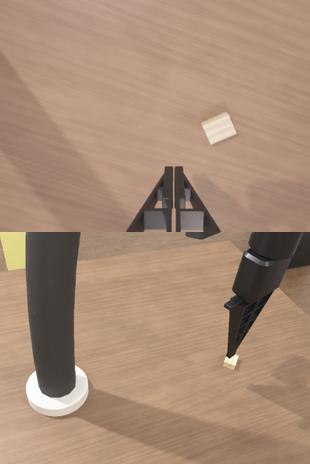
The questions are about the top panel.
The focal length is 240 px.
Prompt: Along the viewing direction, how far away is the block? Measure in millimetres. A rough figure will do.
Response: 221

Prompt: L/R offset to the block from the tips? Measure in millimetres. A rough figure will do. Use signs: + is left.
Response: -41

Prompt: Before grasping, in my camera's picture, do I need to go up or down to point straight at the block?
Response: up

